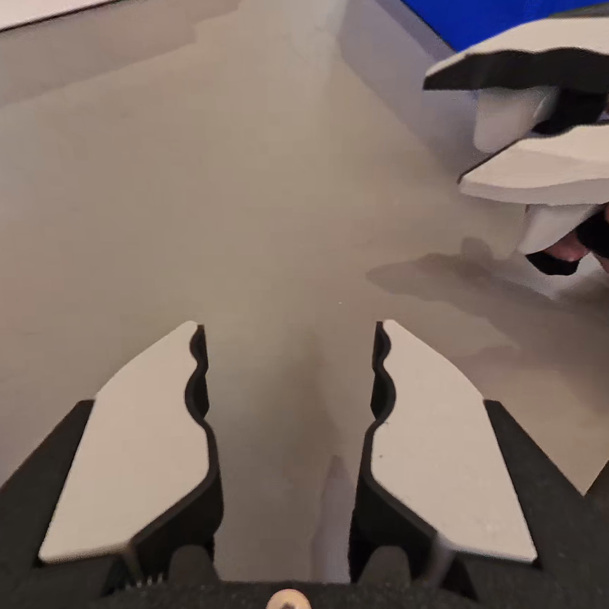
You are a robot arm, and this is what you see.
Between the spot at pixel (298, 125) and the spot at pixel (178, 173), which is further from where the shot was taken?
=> The spot at pixel (298, 125)
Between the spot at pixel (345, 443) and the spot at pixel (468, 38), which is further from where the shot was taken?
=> The spot at pixel (468, 38)
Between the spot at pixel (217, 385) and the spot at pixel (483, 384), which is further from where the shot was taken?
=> The spot at pixel (483, 384)
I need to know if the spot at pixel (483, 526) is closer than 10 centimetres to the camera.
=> Yes
